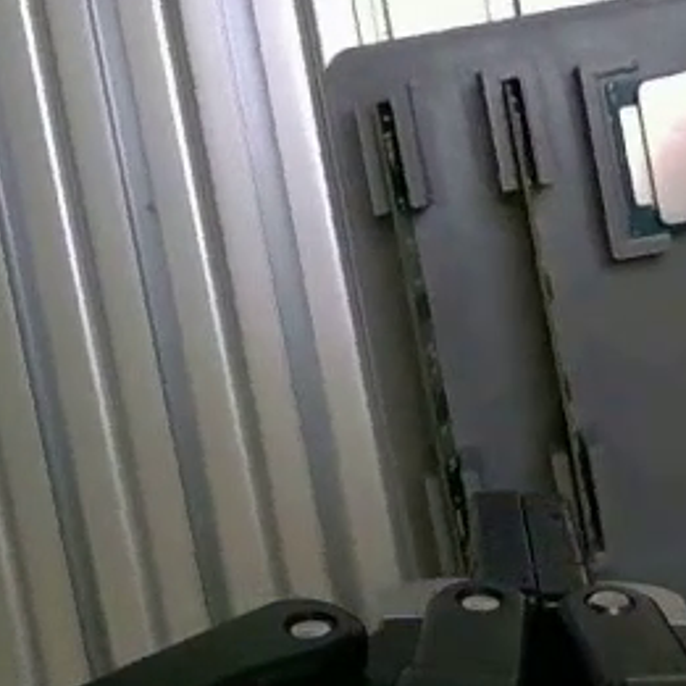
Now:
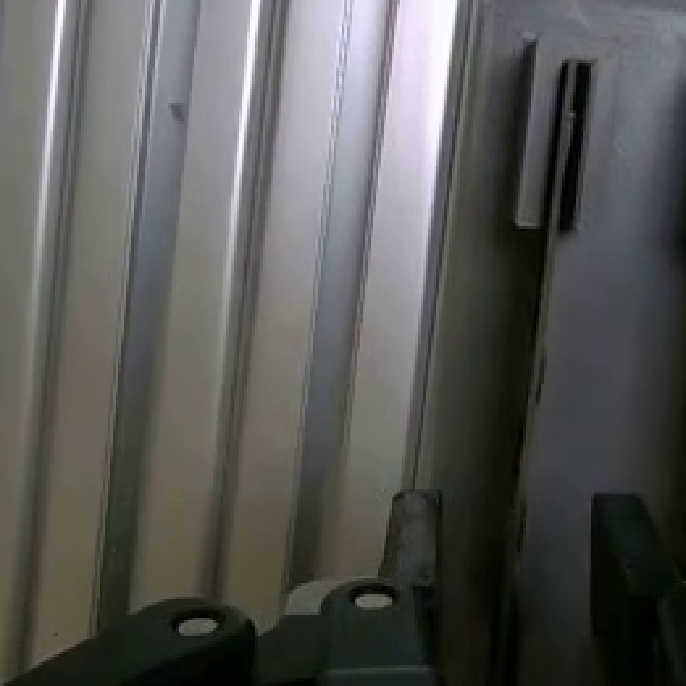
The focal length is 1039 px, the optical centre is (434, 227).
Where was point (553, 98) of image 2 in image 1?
[372, 129]
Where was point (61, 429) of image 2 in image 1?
[136, 438]
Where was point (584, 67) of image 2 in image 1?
[383, 104]
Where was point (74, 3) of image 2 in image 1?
[62, 159]
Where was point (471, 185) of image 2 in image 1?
[351, 198]
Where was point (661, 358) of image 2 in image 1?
[507, 272]
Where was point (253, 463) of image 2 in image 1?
[267, 422]
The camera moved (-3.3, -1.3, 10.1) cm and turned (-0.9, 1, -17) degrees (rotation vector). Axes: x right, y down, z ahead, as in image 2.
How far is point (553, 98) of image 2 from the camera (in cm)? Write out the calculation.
Same point in image 1: (372, 129)
Lens distortion: small
Without the rotation = (372, 129) rotated by (0.9, -1, 17) degrees = (388, 96)
Disparity in x = 388 - 553 = -165 px
Pixels from centre = 388 - 434 = -46 px
Depth = (focal length * move right - pixels from centre * move ahead) / disparity = (1039 * (-3.3) - (-46) * 10.1) / (-165) = (-3428.7 - (-464.6)) / (-165) = -2964.1 / (-165) = 18.0 cm
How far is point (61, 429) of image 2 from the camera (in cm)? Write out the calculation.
Same point in image 1: (136, 438)
Lens distortion: small
Without the rotation = (136, 438) rotated by (0.9, -1, 17) degrees = (71, 323)
Disparity in y = 323 - 429 = -106 px
Pixels from centre = 323 - 227 = 96 px
Depth = (focal length * move down - pixels from centre * move ahead) / disparity = (1039 * (-1.3) - 96 * 10.1) / (-106) = (-1350.7 - 969.6) / (-106) = -2320.3 / (-106) = 21.9 cm
